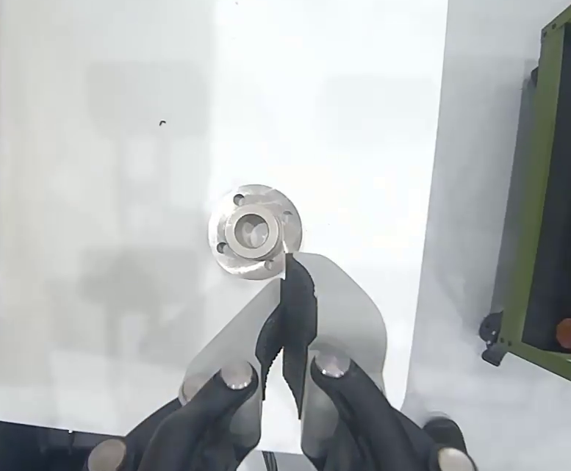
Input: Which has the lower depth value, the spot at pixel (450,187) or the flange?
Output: The flange is closer.
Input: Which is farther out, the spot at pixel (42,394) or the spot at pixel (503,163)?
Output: The spot at pixel (503,163) is deeper.
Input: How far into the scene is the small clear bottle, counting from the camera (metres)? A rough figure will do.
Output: I can't find the small clear bottle in this picture.
